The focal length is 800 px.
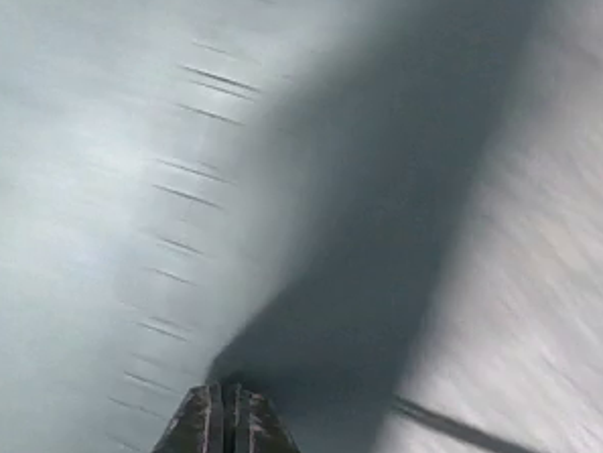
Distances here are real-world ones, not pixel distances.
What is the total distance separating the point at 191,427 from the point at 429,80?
68 millimetres

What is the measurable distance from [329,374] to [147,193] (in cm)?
4.7

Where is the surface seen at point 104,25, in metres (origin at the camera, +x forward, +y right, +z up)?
(0.132, -0.032, 0.033)

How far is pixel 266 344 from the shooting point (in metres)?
0.145

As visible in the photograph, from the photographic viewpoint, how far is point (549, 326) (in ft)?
0.559

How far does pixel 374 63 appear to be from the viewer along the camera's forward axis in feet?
0.440

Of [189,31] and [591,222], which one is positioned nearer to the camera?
[189,31]

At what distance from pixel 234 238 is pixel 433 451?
0.250ft

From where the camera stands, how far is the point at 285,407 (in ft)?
0.485

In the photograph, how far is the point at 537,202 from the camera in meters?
0.164

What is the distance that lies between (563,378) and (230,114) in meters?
0.094

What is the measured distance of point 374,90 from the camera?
5.32 inches

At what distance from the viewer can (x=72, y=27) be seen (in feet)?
0.436

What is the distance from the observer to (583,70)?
0.514 ft

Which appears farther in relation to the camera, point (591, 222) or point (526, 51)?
point (591, 222)

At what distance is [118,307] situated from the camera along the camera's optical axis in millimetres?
145

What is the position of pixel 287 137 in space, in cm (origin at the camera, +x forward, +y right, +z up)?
(13.7, -0.3, 1.5)

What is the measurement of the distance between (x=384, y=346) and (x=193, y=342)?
0.035m

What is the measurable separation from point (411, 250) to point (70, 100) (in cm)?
6.4

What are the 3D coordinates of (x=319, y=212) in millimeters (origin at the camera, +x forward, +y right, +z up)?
(139, 3, 2)
